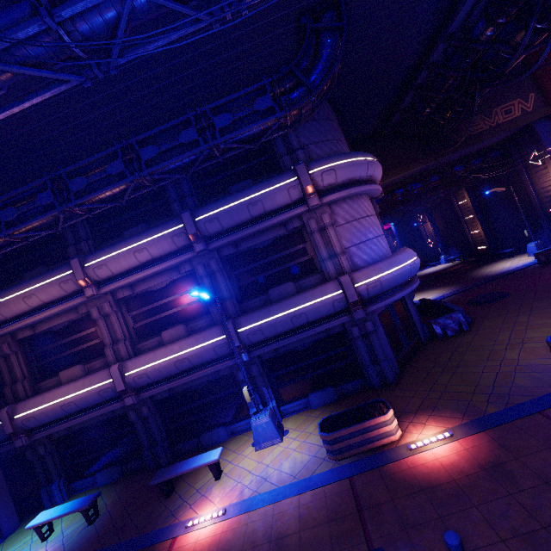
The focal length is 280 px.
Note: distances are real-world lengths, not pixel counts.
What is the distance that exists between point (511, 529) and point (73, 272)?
14439 mm

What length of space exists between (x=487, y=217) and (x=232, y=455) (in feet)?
100

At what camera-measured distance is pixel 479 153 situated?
70.7ft

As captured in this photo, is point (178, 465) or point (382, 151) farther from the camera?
point (382, 151)

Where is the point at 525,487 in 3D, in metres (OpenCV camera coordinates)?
(4.79, 4.07, 5.28)

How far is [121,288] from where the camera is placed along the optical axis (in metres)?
12.1

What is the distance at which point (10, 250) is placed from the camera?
12680 millimetres

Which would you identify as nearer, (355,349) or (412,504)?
(412,504)

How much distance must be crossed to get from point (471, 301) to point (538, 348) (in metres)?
7.69

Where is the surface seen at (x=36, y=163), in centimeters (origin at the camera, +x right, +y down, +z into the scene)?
(-872, -410, 1005)

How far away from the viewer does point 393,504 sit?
597 cm

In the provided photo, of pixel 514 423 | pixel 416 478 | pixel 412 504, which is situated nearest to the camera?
pixel 412 504

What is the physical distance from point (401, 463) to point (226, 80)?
12.9 meters

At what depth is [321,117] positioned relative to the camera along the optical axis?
39.8 ft

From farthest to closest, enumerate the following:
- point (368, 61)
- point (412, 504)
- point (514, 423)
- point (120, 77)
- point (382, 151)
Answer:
point (382, 151)
point (368, 61)
point (120, 77)
point (514, 423)
point (412, 504)

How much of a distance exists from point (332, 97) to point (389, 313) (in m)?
10.5

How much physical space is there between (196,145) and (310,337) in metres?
8.36

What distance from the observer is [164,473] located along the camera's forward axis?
942 centimetres

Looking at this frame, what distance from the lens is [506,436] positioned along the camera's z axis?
6.57 metres

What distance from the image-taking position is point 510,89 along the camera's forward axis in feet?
61.4

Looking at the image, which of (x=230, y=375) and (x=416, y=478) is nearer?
(x=416, y=478)

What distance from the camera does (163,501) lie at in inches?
363

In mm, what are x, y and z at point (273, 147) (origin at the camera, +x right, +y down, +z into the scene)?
(-92, -5482, 11812)
